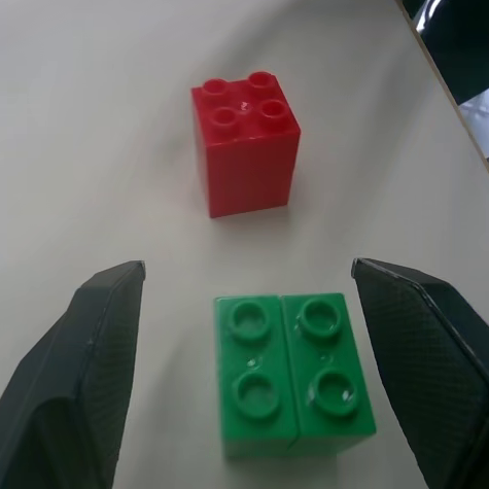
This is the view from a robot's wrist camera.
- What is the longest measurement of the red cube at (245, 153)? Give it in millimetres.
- Approximately 46 mm.
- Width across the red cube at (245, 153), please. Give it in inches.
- Approximately 1.2 in.
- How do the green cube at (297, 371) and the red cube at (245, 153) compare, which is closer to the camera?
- The green cube.
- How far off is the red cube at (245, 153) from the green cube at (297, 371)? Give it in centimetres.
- Approximately 7.1 cm.
